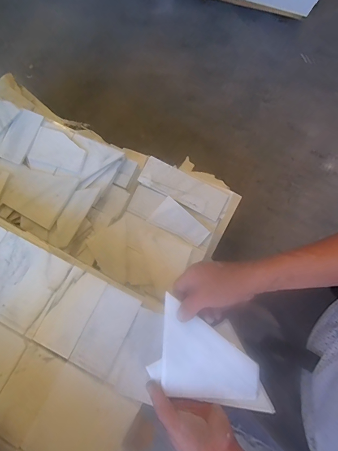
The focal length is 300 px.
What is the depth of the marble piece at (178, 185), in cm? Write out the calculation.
Endpoints: (143, 167), (224, 209)
Real size ~ 23.2 cm
Size in the image = sqrt((224 - 143)**2 + (209 - 167)**2) = 91 px
Distance = focal length * real size / size in the image = 300 * 23.2 / 91 = 76.5 cm
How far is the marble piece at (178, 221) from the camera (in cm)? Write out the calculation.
Endpoints: (157, 207), (202, 243)
Real size ~ 14.5 cm
Size in the image = sqrt((202 - 157)**2 + (243 - 207)**2) = 58 px
Distance = focal length * real size / size in the image = 300 * 14.5 / 58 = 75.0 cm
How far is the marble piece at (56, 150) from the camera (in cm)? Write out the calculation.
Endpoints: (31, 145), (83, 162)
Real size ~ 13.8 cm
Size in the image = sqrt((83 - 31)**2 + (162 - 145)**2) = 55 px
Distance = focal length * real size / size in the image = 300 * 13.8 / 55 = 75.3 cm
